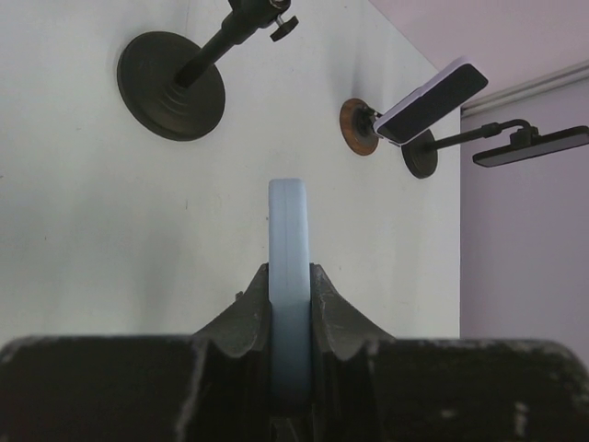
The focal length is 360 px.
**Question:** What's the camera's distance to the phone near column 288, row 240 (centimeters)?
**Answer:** around 11.1 cm

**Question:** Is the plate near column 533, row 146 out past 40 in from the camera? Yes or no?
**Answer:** no

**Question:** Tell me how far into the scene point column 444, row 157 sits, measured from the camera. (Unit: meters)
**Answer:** around 0.784 m

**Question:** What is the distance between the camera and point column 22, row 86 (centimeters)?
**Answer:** around 28.9 cm

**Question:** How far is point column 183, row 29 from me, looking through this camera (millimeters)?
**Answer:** around 392 mm

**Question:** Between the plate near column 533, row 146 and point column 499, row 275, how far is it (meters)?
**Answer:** around 0.363 m

